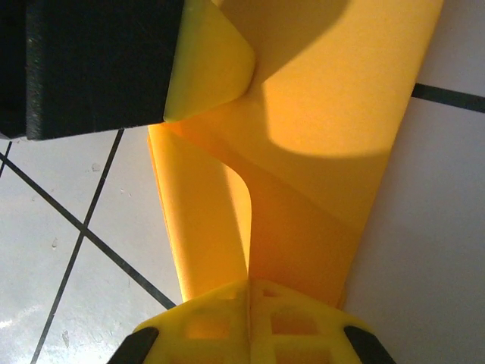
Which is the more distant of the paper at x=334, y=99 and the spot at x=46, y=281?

The spot at x=46, y=281.

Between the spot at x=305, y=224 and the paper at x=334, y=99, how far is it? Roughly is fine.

4 centimetres.

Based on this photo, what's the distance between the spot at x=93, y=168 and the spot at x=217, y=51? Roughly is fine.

10 centimetres.

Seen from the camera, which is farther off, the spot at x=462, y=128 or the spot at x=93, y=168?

The spot at x=93, y=168.

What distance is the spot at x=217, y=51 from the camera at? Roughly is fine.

9 centimetres.

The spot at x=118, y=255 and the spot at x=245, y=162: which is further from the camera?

The spot at x=118, y=255.

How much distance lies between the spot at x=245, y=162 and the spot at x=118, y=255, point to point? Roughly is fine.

7 centimetres.

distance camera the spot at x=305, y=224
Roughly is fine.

9 centimetres.

